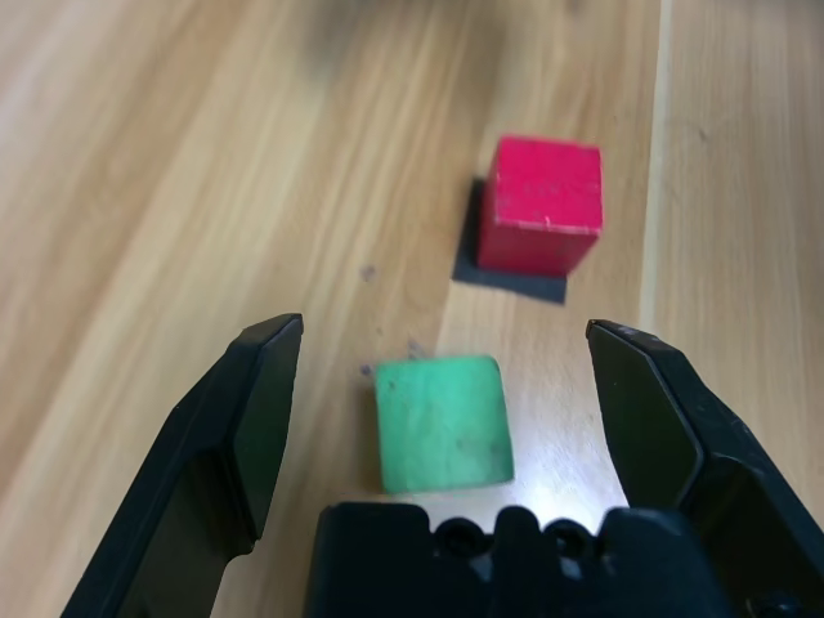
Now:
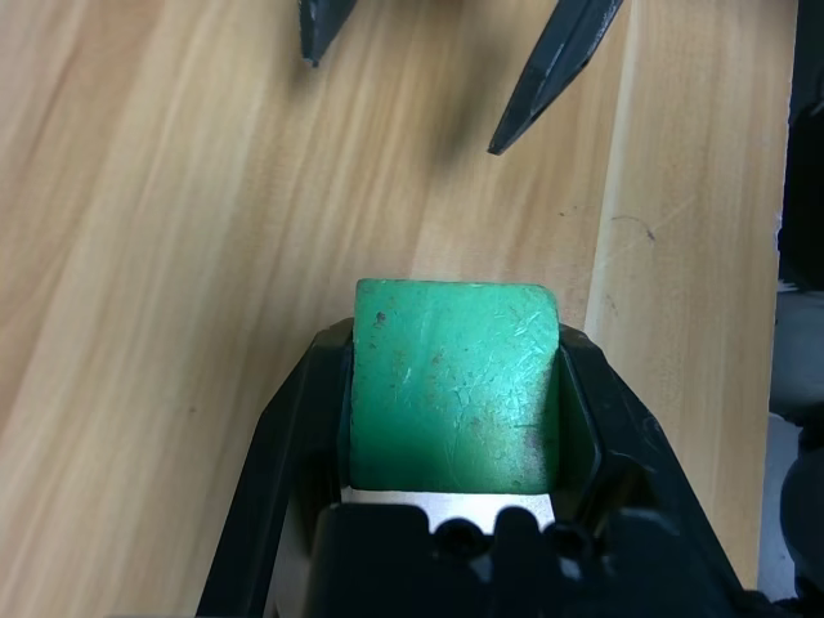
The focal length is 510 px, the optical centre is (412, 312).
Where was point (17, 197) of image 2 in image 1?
[136, 105]
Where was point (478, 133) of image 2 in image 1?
[533, 57]
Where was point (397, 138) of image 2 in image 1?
[461, 61]
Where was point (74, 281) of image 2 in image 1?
[177, 167]
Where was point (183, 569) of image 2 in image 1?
hidden
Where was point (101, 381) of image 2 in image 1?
[195, 246]
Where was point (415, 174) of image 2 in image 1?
[478, 88]
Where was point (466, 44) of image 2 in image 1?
out of view
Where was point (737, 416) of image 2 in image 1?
[815, 290]
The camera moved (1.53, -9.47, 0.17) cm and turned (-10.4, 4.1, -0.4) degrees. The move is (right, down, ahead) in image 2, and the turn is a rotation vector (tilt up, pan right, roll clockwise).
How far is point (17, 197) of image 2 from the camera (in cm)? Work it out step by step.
Same point in image 1: (136, 105)
Lens distortion: small
Corrected for the turn = (136, 105) rotated by (10.4, -4.1, 0.4) degrees = (57, -28)
Shift in y = -28 − 197 = -225 px
Pixels from centre = -28 − 312 = -340 px
Depth = (focal length × move down − pixels from centre × move ahead) ÷ shift = (510 × (-9.47) − (-340) × 0.17) ÷ (-225) = (-4829.7 − (-57.8)) ÷ (-225) = -4771.9 ÷ (-225) = 21.2 cm
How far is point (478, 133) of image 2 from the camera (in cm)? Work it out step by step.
Same point in image 1: (533, 57)
Lens distortion: small
Corrected for the turn = (533, 57) rotated by (10.4, -4.1, 0.4) degrees = (509, -66)
Shift in y = -66 − 133 = -199 px
Pixels from centre = -66 − 312 = -378 px
Depth = (focal length × move down − pixels from centre × move ahead) ÷ shift = (510 × (-9.47) − (-378) × 0.17) ÷ (-199) = (-4829.7 − (-64.26)) ÷ (-199) = -4765.44 ÷ (-199) = 23.9 cm
